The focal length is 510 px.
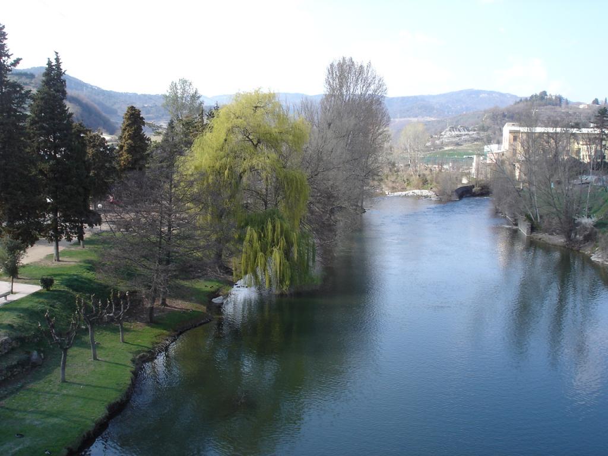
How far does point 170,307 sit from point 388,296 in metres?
11.4

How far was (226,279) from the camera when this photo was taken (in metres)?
29.1

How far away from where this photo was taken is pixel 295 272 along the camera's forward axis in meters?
26.3

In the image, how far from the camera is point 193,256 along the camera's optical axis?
76.1 ft

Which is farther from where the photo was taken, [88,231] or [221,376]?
[88,231]

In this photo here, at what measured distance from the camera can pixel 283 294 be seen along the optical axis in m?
27.6

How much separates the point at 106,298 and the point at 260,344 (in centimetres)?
761

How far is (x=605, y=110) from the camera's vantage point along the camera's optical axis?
51.1 m

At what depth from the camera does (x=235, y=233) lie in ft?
82.8

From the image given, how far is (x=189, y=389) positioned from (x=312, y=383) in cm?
431

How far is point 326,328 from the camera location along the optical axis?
76.4 ft

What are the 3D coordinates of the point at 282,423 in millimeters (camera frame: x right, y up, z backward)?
(-673, -6061, -15898)

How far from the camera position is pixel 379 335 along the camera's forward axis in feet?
73.6

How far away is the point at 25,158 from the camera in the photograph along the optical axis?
22.8 meters

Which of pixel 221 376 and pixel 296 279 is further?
pixel 296 279

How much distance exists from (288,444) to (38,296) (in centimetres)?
1220

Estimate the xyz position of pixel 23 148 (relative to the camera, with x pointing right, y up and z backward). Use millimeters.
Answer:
(-12595, 3558, -22969)

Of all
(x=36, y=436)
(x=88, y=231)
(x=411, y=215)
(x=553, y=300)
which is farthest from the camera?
(x=411, y=215)

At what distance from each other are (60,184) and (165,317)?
894 cm

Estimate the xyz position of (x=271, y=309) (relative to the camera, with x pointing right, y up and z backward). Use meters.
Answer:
(-1.65, -4.08, -25.58)

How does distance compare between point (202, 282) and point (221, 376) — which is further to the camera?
point (202, 282)

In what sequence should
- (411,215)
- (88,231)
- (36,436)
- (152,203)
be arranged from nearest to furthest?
(36,436) → (152,203) → (88,231) → (411,215)

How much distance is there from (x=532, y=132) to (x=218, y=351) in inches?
1524
